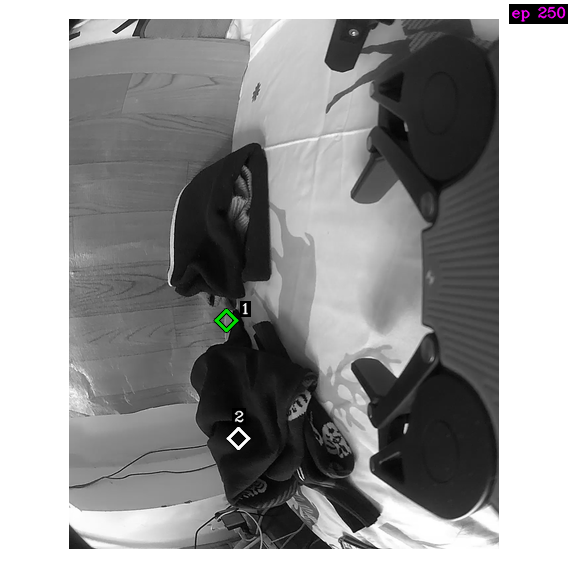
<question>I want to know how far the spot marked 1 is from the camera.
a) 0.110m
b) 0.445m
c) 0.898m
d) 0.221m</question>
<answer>b</answer>
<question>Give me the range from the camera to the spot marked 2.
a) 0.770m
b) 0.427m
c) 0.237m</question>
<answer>c</answer>
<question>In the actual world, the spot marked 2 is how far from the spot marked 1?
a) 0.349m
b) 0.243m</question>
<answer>b</answer>
